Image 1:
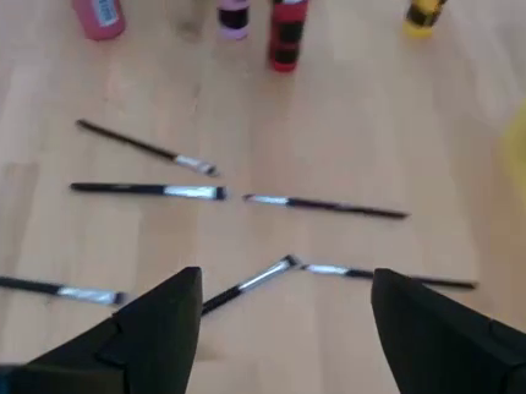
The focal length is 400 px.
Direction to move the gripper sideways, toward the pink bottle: left.
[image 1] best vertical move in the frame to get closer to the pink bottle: up
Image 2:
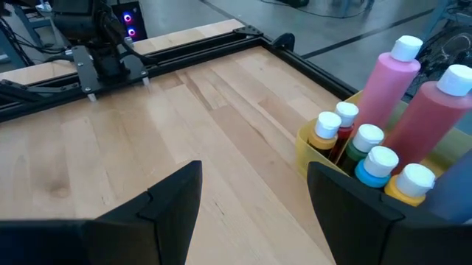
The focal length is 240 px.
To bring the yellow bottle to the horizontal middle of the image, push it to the left.
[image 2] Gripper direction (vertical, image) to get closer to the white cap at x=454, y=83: up.
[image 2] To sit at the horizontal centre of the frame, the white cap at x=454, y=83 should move left.
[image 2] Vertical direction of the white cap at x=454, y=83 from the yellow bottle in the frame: up
